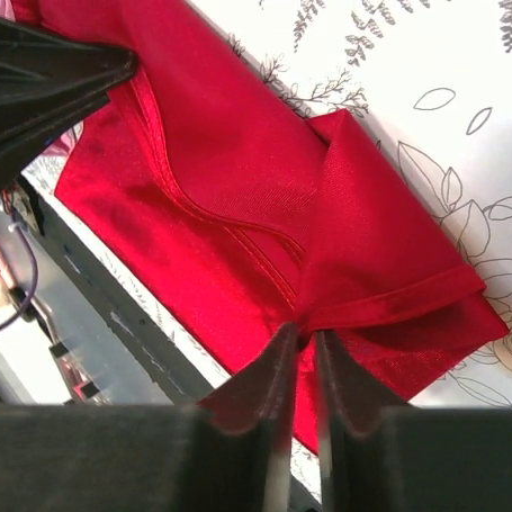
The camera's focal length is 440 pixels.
Query: Along the gripper's forward direction, how far do the fingertips have left to the red cloth located at x=258, y=218?
A: 0.5 cm B: 4.6 cm C: 2.1 cm D: 1.0 cm
Result: B
Query: Is my end effector aligned on the red cloth located at x=258, y=218 inside 4.7 cm?
A: No B: Yes
Result: B
